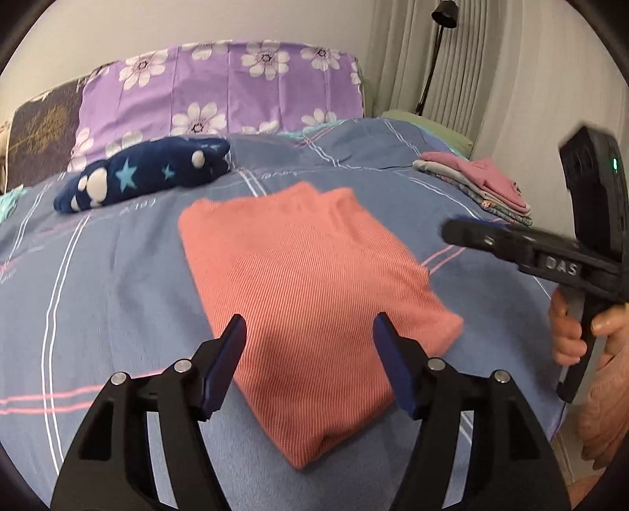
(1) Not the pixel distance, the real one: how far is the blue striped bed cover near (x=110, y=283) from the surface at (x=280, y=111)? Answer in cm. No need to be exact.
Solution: 103 centimetres
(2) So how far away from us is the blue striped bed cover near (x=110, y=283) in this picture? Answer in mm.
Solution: Approximately 186 millimetres.
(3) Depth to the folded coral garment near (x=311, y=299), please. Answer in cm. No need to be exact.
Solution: The camera is 18 centimetres from the folded coral garment near (x=311, y=299).
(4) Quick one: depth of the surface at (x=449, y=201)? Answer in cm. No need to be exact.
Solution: Roughly 37 centimetres.
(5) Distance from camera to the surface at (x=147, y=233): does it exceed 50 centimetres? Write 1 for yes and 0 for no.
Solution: 0
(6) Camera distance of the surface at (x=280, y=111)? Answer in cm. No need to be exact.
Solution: Estimated at 96 centimetres.
